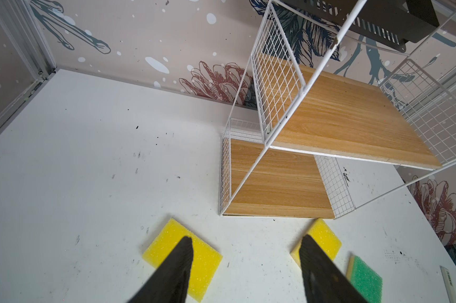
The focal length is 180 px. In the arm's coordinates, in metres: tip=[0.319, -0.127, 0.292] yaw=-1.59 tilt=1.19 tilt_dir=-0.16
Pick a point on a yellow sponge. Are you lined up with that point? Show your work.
Yellow sponge: pixel (207, 256)
Spot straight below the gripper: (189, 284)
Gap right in the picture ≈ 0.021 m
Gap up in the picture ≈ 0.035 m
Picture right, in the arm's axes = (cos(yaw), sin(yaw)) = (cos(-1.59), sin(-1.59)) = (-0.019, -1.000)
Picture up, in the arm's axes = (-sin(yaw), cos(yaw)) = (1.000, -0.019)
Move = gap right · picture right + gap up · picture up = 0.021 · (-0.019, -1.000) + 0.035 · (1.000, -0.019) = (0.035, -0.022) m
Target = tip + move = (0.319, -0.127) + (0.035, -0.022) = (0.354, -0.149) m
Distance to move = √(0.035² + (-0.022)²) = 0.041 m
Lined up (within 0.02 m)? 0.041 ≥ 0.02, so no
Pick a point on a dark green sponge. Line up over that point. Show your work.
Dark green sponge: pixel (365, 279)
Spot straight below the gripper: (189, 284)
Gap right in the picture ≈ 0.362 m
Gap up in the picture ≈ 0.010 m
Picture right, in the arm's axes = (cos(yaw), sin(yaw)) = (cos(-1.59), sin(-1.59)) = (-0.019, -1.000)
Picture up, in the arm's axes = (-sin(yaw), cos(yaw)) = (1.000, -0.019)
Move = gap right · picture right + gap up · picture up = 0.362 · (-0.019, -1.000) + 0.010 · (1.000, -0.019) = (0.003, -0.362) m
Target = tip + move = (0.319, -0.127) + (0.003, -0.362) = (0.322, -0.489) m
Distance to move = √(0.003² + (-0.362)²) = 0.362 m
Already lined up (within 0.02 m)? 0.362 ≥ 0.02, so no
